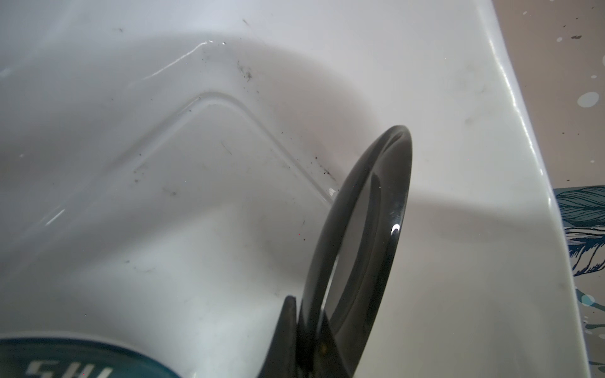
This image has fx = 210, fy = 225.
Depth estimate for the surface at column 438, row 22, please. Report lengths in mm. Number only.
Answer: 113
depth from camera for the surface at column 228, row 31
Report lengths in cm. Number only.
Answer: 15.6
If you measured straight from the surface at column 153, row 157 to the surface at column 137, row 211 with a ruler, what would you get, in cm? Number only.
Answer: 3.1
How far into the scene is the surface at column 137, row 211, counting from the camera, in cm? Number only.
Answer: 12.1
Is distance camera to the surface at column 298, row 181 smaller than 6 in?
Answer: No.
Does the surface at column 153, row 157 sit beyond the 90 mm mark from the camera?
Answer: Yes.
